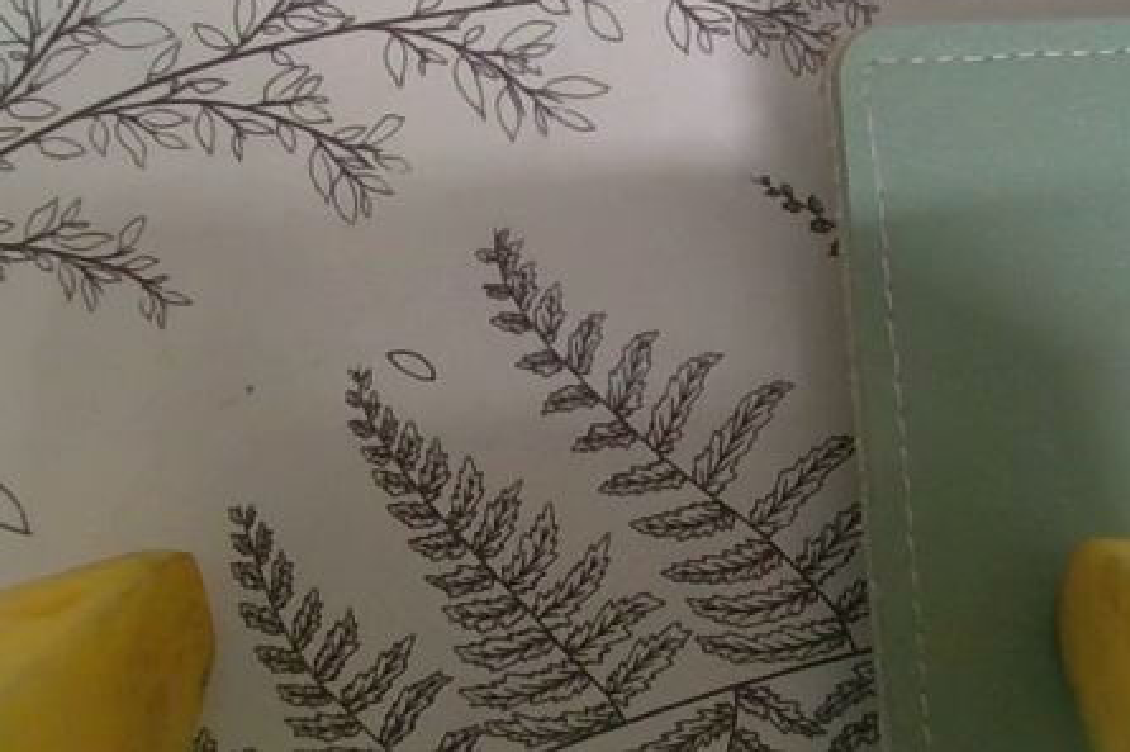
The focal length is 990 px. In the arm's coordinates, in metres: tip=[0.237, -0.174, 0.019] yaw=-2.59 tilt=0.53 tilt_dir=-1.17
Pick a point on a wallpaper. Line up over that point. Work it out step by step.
Wallpaper: at (323, 13)
Going straight down, the gripper lands at: (629, 570)
Offset right in the picture ≈ -0.031 m
Offset up in the picture ≈ 0.058 m
Picture right, in the arm's axes = (cos(yaw), sin(yaw)) = (cos(-2.59), sin(-2.59)) = (-0.852, -0.524)
Picture up, in the arm's axes = (-sin(yaw), cos(yaw)) = (0.524, -0.852)
Move = offset right × picture right + offset up × picture up = -0.031 × (-0.852, -0.524) + 0.058 × (0.524, -0.852) = (0.057, -0.033) m
Goal = tip + move = (0.237, -0.174) + (0.057, -0.033) = (0.294, -0.207) m
Length of the move = √(0.057² + (-0.033)²) = 0.066 m
Already lined up (within 0.02 m)? 0.066 ≥ 0.02, so no
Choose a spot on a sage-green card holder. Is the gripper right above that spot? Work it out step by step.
Sage-green card holder: at (1123, 327)
Going straight down, the gripper lands at: (629, 570)
Offset right in the picture ≈ 0.049 m
Offset up in the picture ≈ 0.024 m
Picture right, in the arm's axes = (cos(yaw), sin(yaw)) = (cos(-2.59), sin(-2.59)) = (-0.852, -0.524)
Picture up, in the arm's axes = (-sin(yaw), cos(yaw)) = (0.524, -0.852)
Move = offset right × picture right + offset up × picture up = 0.049 × (-0.852, -0.524) + 0.024 × (0.524, -0.852) = (-0.029, -0.046) m
Goal = tip + move = (0.237, -0.174) + (-0.029, -0.046) = (0.208, -0.220) m
Length of the move = √((-0.029)² + (-0.046)²) = 0.054 m
Lined up (within 0.02 m)? 0.054 ≥ 0.02, so no
